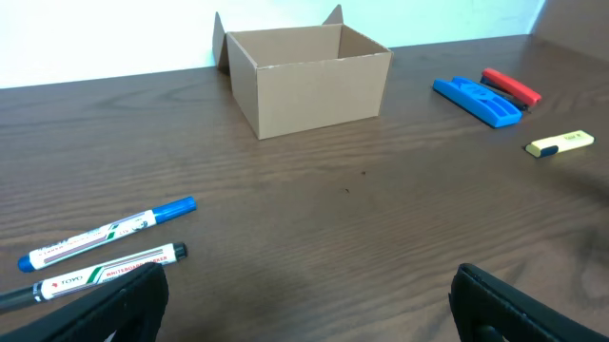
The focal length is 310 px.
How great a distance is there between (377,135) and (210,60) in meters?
0.348

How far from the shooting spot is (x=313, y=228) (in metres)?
0.300

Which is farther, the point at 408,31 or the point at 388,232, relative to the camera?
the point at 408,31

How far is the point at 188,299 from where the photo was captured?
0.239 meters

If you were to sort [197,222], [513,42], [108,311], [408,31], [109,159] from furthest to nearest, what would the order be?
[513,42] > [408,31] > [109,159] > [197,222] > [108,311]

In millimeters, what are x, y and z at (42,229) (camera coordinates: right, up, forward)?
(-243, -53, 280)

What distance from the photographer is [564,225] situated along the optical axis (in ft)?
1.059

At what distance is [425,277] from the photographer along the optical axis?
0.267m

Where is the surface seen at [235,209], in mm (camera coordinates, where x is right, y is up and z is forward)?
(-72, -38, 313)

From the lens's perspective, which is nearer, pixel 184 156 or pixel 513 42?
pixel 184 156

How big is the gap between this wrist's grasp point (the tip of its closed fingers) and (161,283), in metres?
0.045

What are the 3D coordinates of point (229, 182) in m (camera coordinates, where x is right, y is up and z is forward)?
(-0.085, -0.012, 0.342)

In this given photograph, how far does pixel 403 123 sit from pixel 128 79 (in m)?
0.458

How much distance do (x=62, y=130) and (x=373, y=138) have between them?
1.347ft

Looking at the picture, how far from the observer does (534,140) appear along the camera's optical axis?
45.0cm

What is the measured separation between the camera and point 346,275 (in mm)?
264

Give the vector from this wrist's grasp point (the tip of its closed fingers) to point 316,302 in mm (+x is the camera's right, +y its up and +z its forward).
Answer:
(8, -70, 148)

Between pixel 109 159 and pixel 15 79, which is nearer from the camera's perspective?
pixel 109 159

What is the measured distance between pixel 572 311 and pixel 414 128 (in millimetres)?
276

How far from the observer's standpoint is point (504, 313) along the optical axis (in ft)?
0.233

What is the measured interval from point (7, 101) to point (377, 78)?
532mm

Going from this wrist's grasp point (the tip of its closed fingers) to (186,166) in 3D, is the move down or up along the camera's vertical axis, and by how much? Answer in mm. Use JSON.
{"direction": "up", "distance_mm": 40}

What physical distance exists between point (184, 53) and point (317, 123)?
29.8 cm

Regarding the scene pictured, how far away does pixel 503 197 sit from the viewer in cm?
35.1

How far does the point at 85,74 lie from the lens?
506 millimetres

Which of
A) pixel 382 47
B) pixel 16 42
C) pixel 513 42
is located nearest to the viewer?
pixel 382 47

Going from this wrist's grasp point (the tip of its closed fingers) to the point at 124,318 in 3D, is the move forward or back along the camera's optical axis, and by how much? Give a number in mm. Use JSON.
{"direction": "back", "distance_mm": 19}
